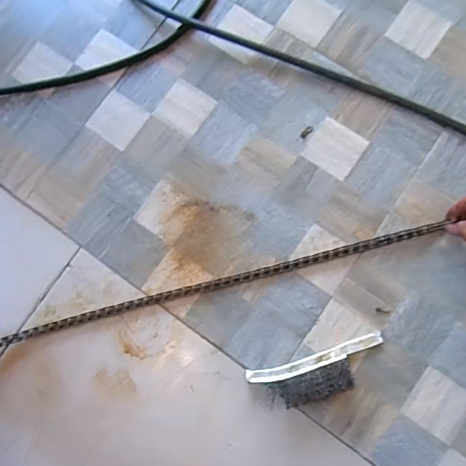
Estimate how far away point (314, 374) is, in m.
0.483
